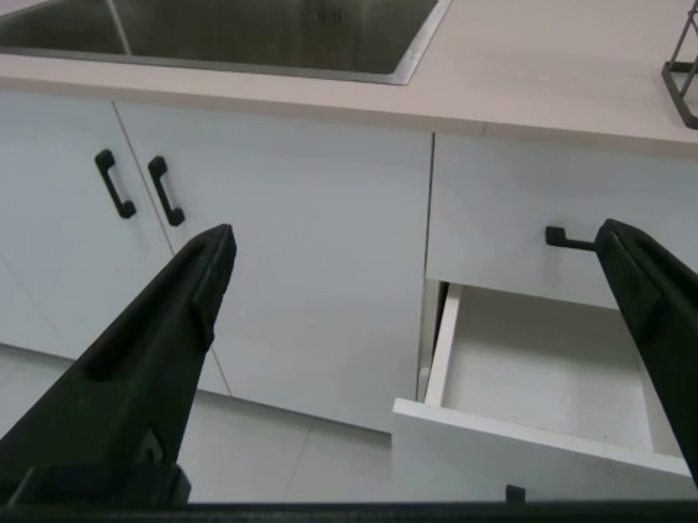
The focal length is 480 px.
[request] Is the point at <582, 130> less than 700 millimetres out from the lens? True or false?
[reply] true
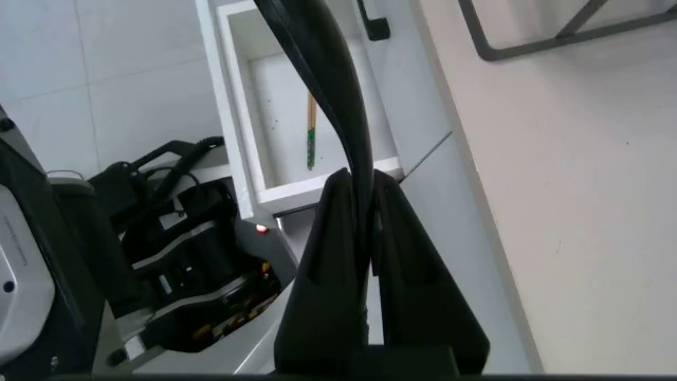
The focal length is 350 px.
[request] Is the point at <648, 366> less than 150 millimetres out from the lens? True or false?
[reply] false
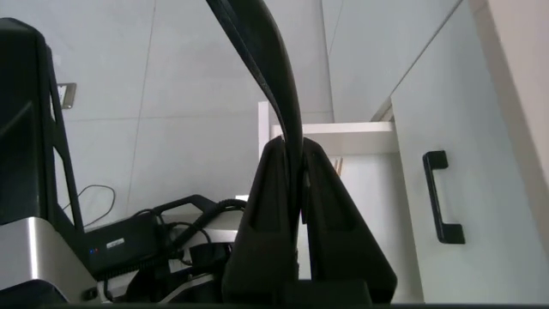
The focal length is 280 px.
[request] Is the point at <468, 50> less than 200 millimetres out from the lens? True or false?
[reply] false
